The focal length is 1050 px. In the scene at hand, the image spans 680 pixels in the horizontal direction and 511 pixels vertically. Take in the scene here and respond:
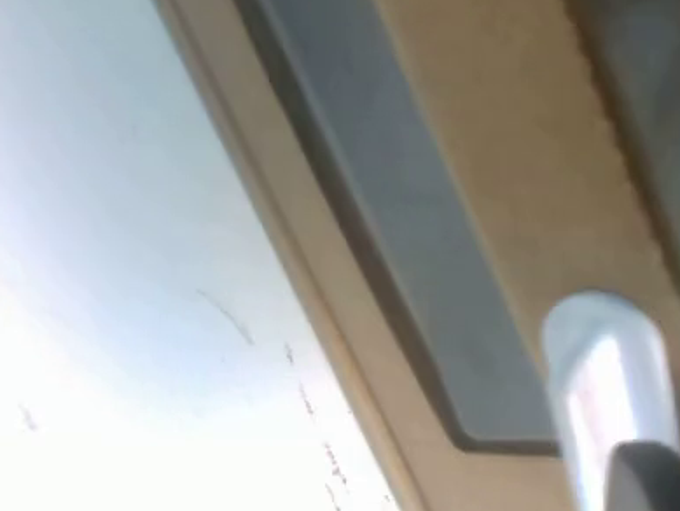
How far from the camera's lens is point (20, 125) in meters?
0.279

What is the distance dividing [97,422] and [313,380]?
80 millimetres

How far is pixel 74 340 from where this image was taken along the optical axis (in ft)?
0.923

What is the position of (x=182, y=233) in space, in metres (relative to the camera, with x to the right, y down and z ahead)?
(-0.046, -0.007, 0.310)

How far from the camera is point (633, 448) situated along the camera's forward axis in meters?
0.115

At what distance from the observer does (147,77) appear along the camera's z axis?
1.013 feet

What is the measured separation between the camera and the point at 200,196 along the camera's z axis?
0.316 m

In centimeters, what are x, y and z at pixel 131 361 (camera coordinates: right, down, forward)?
(-5.8, 3.0, 29.3)

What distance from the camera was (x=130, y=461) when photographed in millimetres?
288

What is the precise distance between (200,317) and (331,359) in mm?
52

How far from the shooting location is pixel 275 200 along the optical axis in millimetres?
318

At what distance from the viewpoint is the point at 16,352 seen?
10.62 inches

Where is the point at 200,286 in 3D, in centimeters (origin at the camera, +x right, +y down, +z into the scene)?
(-4.2, 0.9, 31.2)

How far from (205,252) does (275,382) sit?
0.047m

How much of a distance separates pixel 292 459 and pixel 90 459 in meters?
0.071

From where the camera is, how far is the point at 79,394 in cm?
28.0

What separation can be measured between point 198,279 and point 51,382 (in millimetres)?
57

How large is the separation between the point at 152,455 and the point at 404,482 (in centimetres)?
9.6
